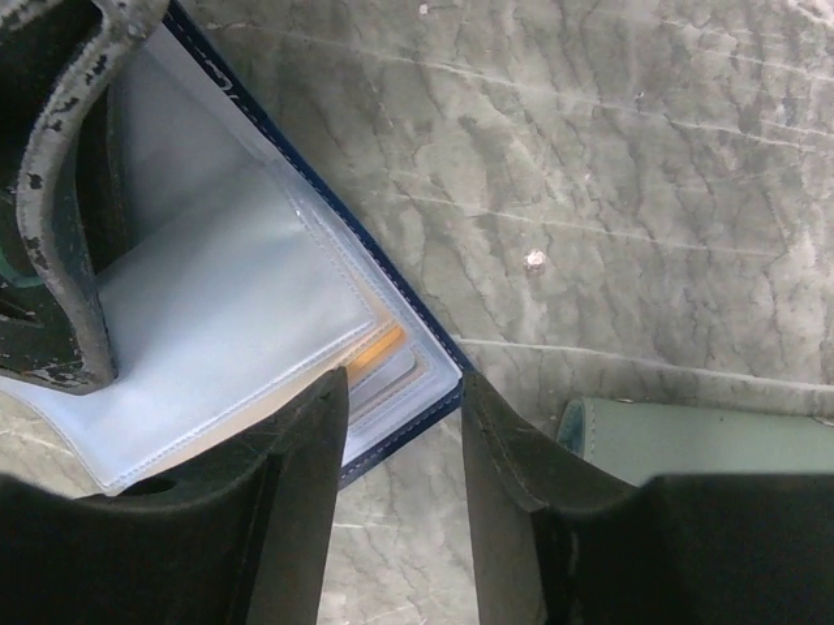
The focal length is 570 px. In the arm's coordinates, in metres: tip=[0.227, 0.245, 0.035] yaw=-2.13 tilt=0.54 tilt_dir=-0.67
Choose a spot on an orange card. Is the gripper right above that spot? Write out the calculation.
Orange card: pixel (381, 349)
Spot straight below the gripper: (398, 358)
Gap right in the image ≈ -0.005 m
Gap up in the image ≈ 0.005 m
Image right, in the arm's axes = (cos(yaw), sin(yaw)) = (cos(-2.13), sin(-2.13)) = (-0.531, -0.848)
Image up, in the arm's axes = (-sin(yaw), cos(yaw)) = (0.848, -0.531)
Move = gap right × image right + gap up × image up = -0.005 × (-0.531, -0.848) + 0.005 × (0.848, -0.531) = (0.007, 0.002) m
Goal = tip + move = (0.227, 0.245) + (0.007, 0.002) = (0.234, 0.247) m
Distance to move = √(0.007² + 0.002²) = 0.007 m
Lined up (within 0.02 m)? 0.007 < 0.02, so yes
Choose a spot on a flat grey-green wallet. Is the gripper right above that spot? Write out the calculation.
Flat grey-green wallet: pixel (719, 444)
Spot straight below the gripper: (398, 358)
Gap right in the image ≈ 0.100 m
Gap up in the image ≈ -0.031 m
Image right, in the arm's axes = (cos(yaw), sin(yaw)) = (cos(-2.13), sin(-2.13)) = (-0.531, -0.848)
Image up, in the arm's axes = (-sin(yaw), cos(yaw)) = (0.848, -0.531)
Move = gap right × image right + gap up × image up = 0.100 × (-0.531, -0.848) + (-0.031) × (0.848, -0.531) = (-0.079, -0.068) m
Goal = tip + move = (0.227, 0.245) + (-0.079, -0.068) = (0.148, 0.177) m
Distance to move = √((-0.079)² + (-0.068)²) = 0.104 m
Lined up (within 0.02 m)? 0.104 ≥ 0.02, so no
